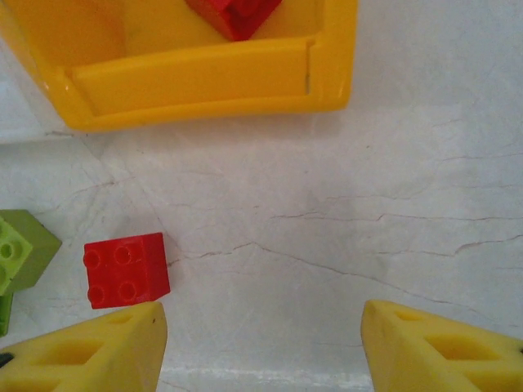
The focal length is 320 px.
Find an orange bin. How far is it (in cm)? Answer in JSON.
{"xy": [204, 82], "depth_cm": 12.1}
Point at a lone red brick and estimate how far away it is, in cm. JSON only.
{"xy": [127, 269], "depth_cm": 14.7}
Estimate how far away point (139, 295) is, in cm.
14.3
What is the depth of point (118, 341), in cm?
6.7
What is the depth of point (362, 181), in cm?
14.7
